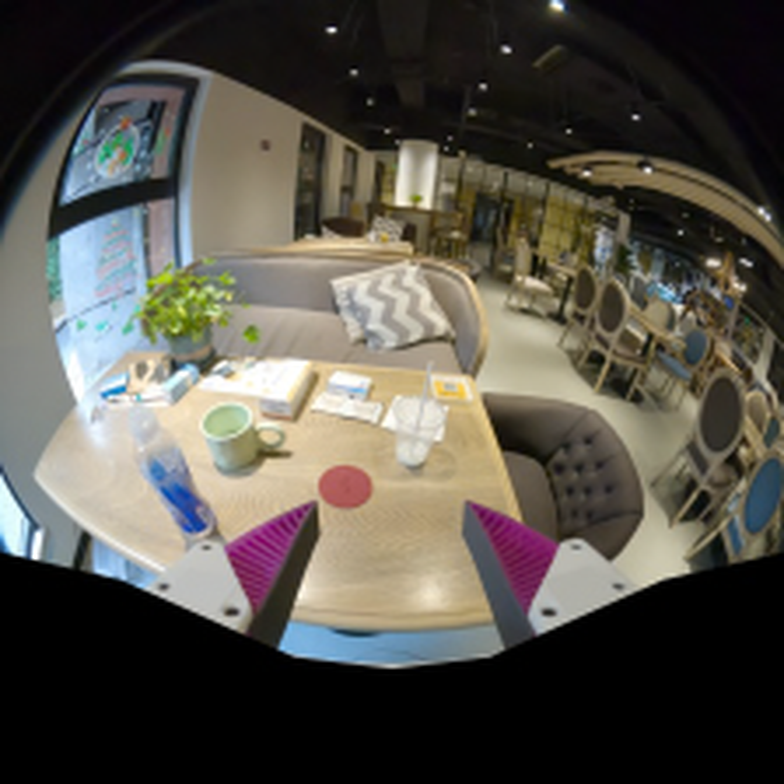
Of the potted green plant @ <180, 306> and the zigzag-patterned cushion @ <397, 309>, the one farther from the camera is the zigzag-patterned cushion.
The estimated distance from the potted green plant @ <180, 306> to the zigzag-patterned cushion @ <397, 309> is 976 millimeters.
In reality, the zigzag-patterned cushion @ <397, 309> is 336 millimeters wide.
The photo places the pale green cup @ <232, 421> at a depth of 528 millimeters.
